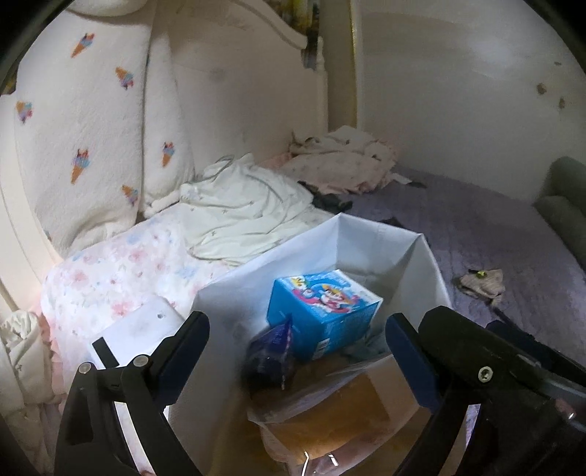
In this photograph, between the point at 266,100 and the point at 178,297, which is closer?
the point at 178,297

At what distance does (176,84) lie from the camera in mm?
344

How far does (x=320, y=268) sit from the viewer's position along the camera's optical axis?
0.292m

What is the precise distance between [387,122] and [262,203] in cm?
94.2

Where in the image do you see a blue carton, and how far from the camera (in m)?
[322, 311], 0.219 m

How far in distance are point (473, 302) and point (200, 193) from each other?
590mm

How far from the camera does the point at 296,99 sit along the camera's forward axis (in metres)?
0.766

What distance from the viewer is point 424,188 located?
782 mm

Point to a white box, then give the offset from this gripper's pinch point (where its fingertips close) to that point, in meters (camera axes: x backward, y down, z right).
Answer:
(381, 234), offset (-0.136, -0.054, 0.108)

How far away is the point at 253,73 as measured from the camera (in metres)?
0.532

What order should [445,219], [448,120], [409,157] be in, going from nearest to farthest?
[445,219]
[448,120]
[409,157]

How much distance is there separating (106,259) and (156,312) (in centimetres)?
13.5

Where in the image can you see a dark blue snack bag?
[271, 352]

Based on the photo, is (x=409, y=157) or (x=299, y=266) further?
(x=409, y=157)

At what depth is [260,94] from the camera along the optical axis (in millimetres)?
594

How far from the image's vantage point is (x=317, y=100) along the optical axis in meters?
0.907

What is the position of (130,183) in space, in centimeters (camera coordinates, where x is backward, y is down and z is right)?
(-31.5, -12.1, -29.6)

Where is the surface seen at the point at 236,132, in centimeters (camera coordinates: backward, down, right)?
(-57.0, -33.7, -16.7)

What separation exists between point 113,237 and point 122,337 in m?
0.197

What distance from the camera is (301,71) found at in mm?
733
